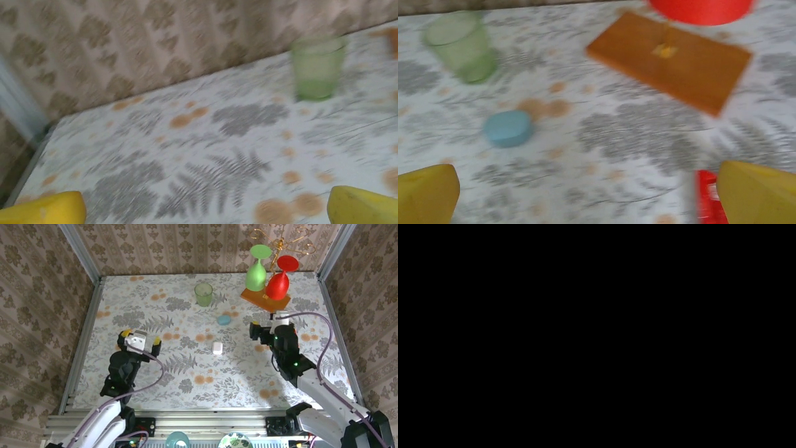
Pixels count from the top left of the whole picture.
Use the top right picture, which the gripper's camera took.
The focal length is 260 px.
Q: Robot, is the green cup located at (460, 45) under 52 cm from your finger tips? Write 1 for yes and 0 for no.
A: 1
